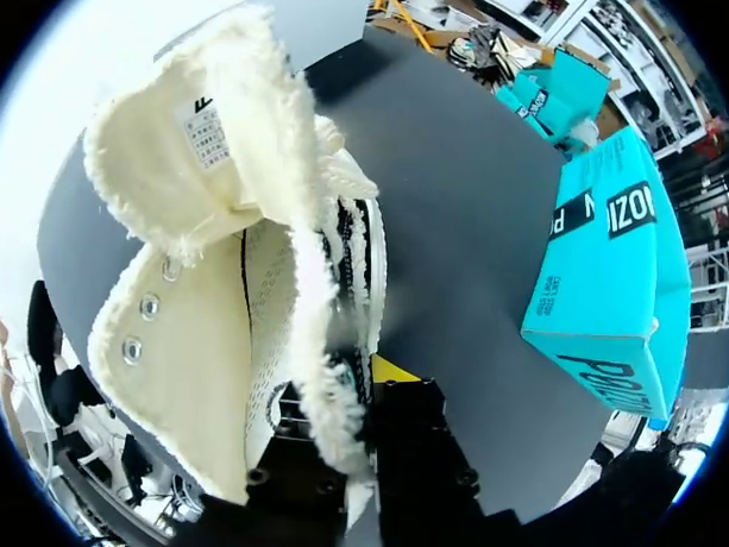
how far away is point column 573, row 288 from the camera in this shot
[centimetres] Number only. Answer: 17.7
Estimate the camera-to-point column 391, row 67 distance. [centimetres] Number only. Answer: 25.9
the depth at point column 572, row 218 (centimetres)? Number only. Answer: 21.7
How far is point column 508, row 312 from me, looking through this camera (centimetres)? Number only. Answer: 23.2
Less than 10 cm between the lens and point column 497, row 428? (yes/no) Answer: No.
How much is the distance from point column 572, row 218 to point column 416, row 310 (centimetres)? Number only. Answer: 22.4
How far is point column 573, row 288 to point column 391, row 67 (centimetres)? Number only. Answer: 35.2
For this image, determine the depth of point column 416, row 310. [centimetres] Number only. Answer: 22.0
